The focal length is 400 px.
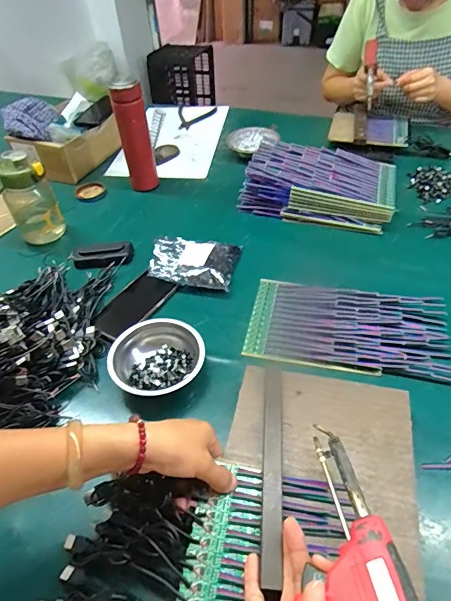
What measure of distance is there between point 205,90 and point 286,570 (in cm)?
265.0

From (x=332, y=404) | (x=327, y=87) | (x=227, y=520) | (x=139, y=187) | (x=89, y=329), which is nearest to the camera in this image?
(x=227, y=520)

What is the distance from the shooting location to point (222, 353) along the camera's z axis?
59.3 cm

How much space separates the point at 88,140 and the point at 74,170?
8.0 cm

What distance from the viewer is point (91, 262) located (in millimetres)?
749

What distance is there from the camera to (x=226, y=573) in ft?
1.195

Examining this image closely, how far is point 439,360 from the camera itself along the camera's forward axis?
55.6 centimetres

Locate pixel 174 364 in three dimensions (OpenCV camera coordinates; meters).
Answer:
(-0.074, 0.093, 0.577)

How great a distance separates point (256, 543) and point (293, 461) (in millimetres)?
90

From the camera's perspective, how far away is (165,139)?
103.7 cm

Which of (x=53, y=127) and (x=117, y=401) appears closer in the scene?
(x=117, y=401)

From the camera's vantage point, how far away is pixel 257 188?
800 mm

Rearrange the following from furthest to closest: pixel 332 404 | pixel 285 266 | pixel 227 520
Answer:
pixel 285 266, pixel 332 404, pixel 227 520

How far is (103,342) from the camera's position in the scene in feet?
1.998

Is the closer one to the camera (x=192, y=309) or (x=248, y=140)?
(x=192, y=309)

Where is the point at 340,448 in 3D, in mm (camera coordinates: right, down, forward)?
(114, 146, 397)

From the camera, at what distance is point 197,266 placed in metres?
0.695

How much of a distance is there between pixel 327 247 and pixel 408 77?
49.4 cm

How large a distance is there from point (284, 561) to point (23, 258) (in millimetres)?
716

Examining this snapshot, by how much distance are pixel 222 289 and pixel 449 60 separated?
854 millimetres

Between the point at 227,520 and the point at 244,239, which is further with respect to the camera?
the point at 244,239

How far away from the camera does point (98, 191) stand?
922 millimetres

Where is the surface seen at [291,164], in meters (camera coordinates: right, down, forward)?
(0.131, -0.271, 0.801)
